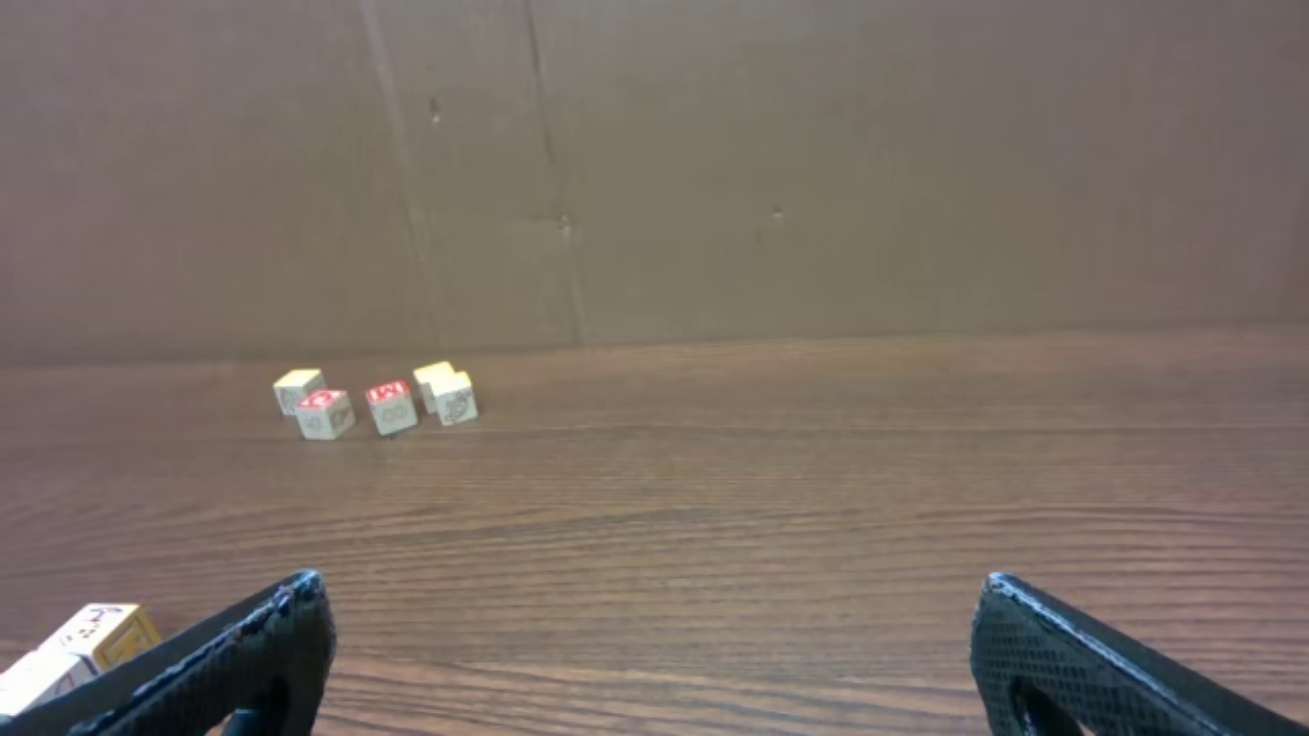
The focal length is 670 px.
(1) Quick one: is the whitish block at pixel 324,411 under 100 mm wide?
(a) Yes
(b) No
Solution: a
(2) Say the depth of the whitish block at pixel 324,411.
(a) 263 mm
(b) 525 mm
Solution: b
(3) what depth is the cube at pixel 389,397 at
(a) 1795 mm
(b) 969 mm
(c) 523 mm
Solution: c
